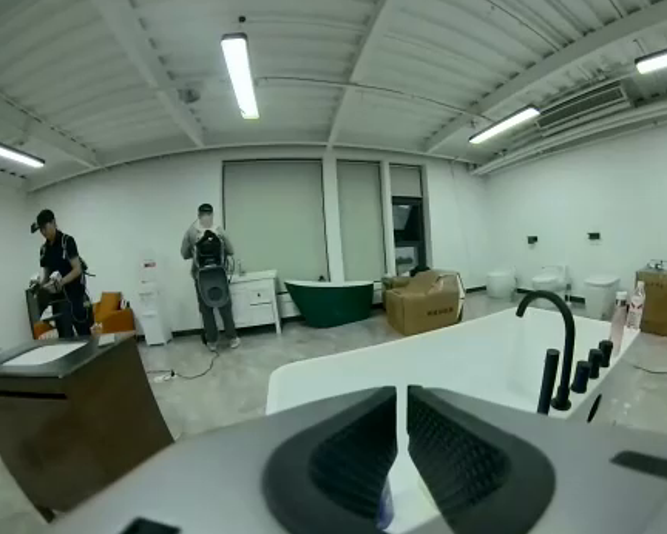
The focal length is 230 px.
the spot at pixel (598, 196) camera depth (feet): 6
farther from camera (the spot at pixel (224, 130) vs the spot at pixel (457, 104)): spot at pixel (224, 130)
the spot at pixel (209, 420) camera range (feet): 5
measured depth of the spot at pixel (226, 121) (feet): 9
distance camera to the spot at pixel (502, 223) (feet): 12
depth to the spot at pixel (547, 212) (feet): 9
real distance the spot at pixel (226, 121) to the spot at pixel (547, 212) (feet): 16
